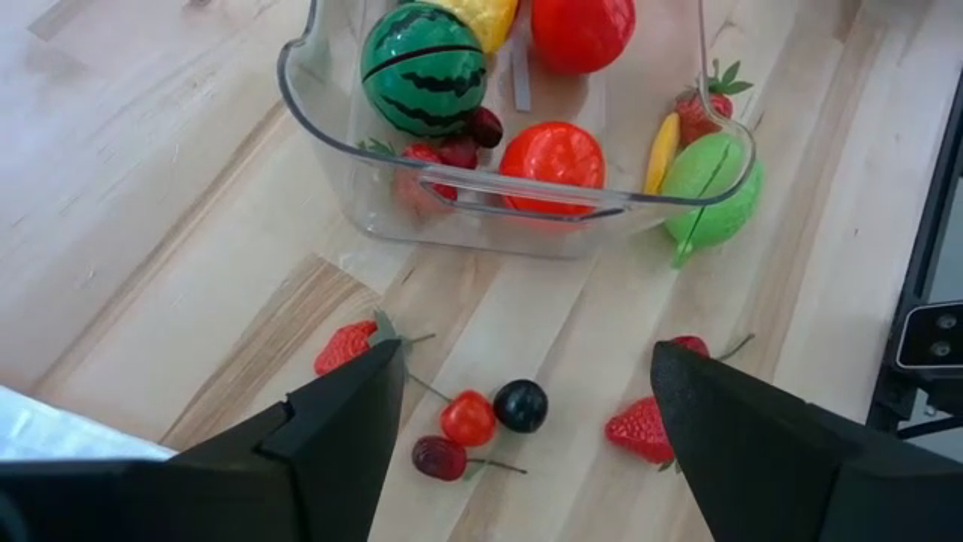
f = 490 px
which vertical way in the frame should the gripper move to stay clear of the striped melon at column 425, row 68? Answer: down
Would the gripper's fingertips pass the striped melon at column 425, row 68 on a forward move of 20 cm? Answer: yes
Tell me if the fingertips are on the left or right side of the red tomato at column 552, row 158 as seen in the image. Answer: left
